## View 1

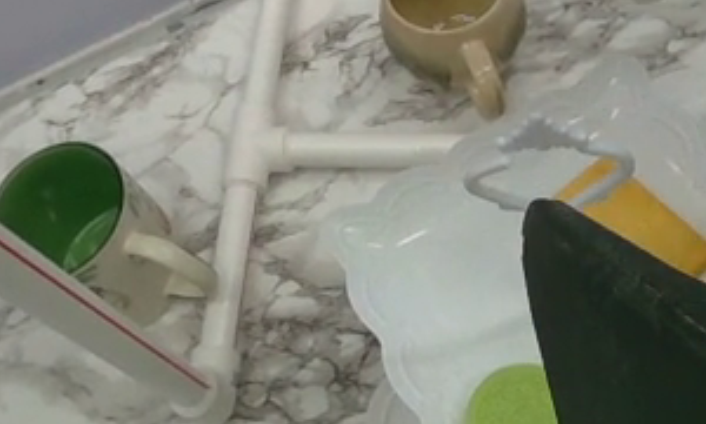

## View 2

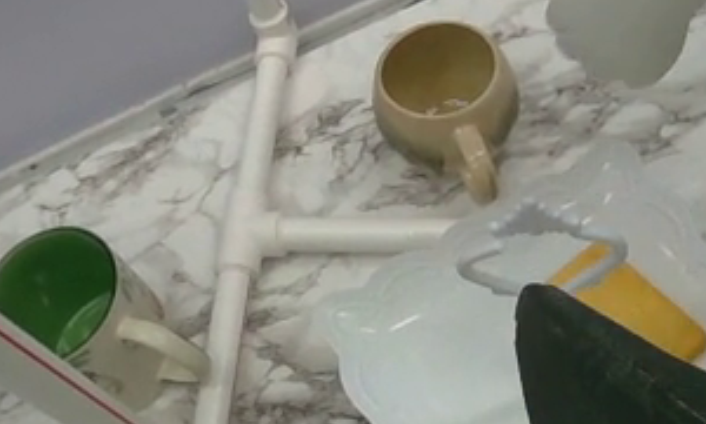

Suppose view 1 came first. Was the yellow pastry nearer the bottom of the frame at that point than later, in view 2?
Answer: no
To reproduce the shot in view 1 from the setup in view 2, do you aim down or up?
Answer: down
